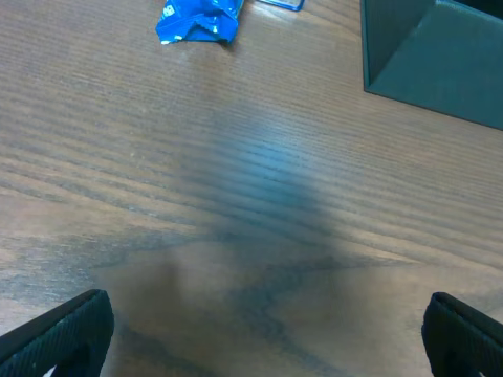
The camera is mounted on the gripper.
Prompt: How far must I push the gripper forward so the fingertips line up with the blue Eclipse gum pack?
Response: About 184 mm

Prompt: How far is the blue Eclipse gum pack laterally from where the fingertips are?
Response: Left 46 mm

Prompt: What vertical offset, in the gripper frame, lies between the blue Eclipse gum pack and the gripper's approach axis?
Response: Up 74 mm

